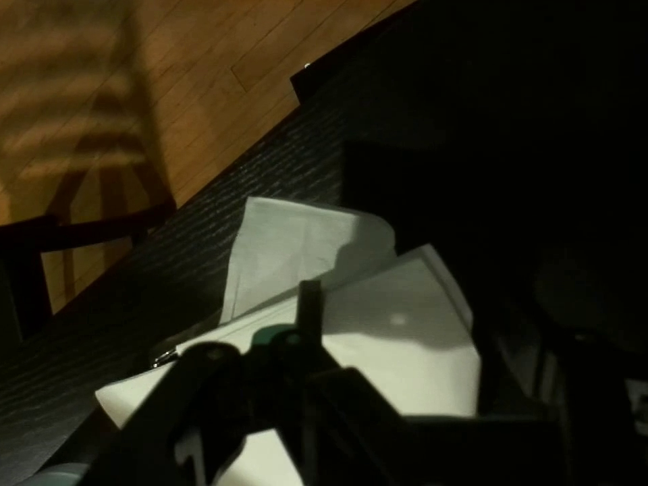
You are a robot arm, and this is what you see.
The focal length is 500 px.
(1) Does the camera see point x=126, y=34 at a greater distance than point x=383, y=50?
Solution: Yes
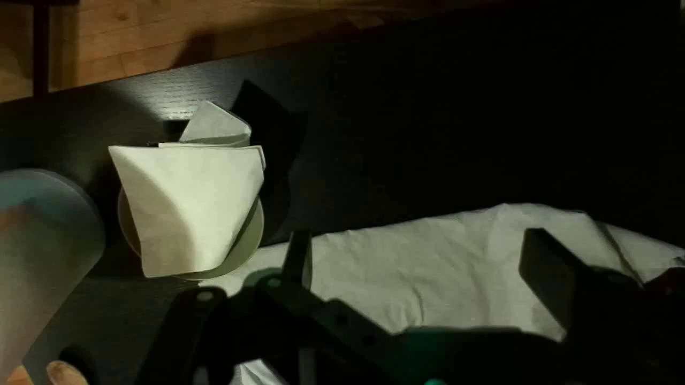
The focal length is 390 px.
(2) Does the camera see point x=262, y=283 at a greater distance than point x=159, y=164?
Solution: No
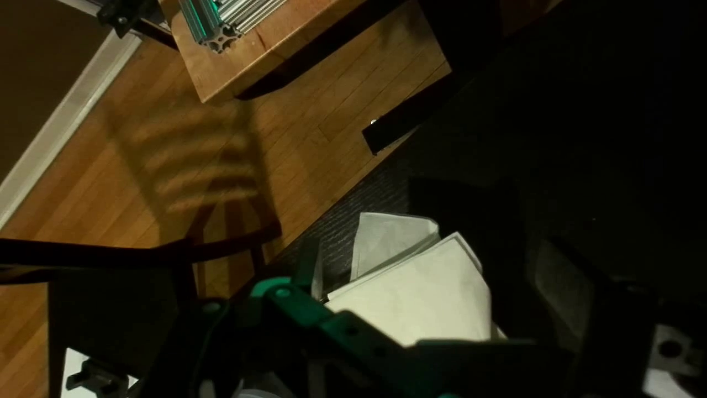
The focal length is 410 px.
(3) Does the camera see point x=198, y=203 at a greater distance than point x=317, y=277?
Solution: Yes
